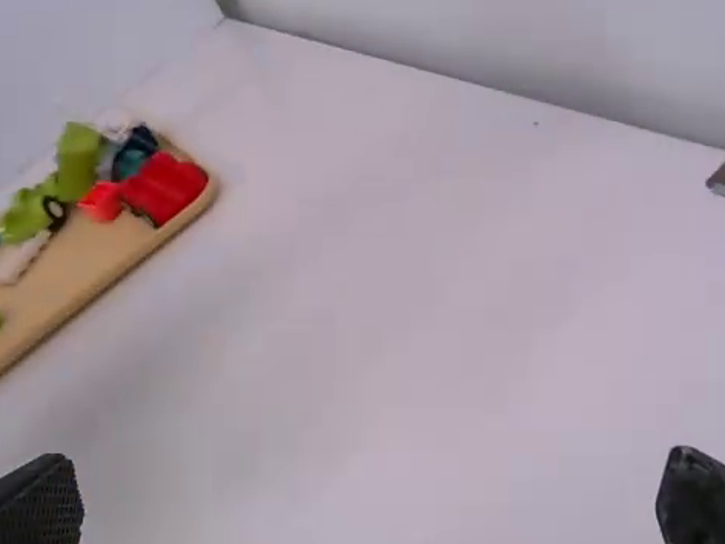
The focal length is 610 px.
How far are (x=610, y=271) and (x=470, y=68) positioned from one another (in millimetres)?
270

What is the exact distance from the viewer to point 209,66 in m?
0.756

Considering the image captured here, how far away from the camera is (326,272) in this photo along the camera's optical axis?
402mm

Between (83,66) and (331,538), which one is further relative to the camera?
(83,66)

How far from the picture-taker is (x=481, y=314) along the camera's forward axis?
1.073 ft

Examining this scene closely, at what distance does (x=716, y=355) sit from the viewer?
10.27 inches

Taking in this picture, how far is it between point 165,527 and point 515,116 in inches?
13.73

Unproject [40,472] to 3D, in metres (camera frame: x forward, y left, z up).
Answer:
(0.086, 0.046, -0.029)

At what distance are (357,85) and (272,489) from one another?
0.386 metres

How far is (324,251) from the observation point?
41.8 centimetres

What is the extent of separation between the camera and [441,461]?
0.280m

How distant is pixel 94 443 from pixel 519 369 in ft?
0.883

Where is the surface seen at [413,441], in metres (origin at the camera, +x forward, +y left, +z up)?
(0.292, -0.025, -0.082)

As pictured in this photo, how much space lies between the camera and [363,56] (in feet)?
1.962

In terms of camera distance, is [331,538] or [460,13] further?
[460,13]

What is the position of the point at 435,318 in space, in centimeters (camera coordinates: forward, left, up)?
(33.9, -4.1, -2.6)

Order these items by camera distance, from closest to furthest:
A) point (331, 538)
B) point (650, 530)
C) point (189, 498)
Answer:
point (650, 530) < point (331, 538) < point (189, 498)

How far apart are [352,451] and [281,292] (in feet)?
0.449

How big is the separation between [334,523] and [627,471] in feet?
0.431

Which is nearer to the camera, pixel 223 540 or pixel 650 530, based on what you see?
pixel 650 530

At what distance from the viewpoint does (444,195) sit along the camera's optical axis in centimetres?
40.7

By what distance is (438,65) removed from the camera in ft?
1.811

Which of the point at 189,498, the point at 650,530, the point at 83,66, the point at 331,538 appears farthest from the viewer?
the point at 83,66
